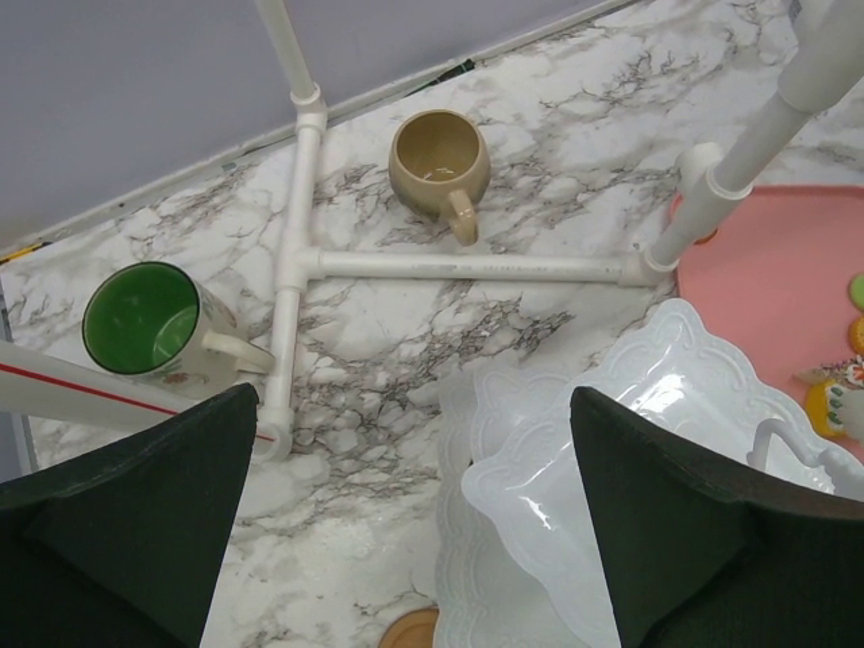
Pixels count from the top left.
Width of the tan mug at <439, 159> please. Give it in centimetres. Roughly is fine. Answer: About 10 centimetres across.
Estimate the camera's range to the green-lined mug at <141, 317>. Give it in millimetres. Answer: Estimated at 485 millimetres.
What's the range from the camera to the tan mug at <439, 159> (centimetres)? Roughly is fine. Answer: About 55 centimetres.
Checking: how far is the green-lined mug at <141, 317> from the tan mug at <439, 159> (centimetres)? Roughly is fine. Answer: Looks like 33 centimetres.
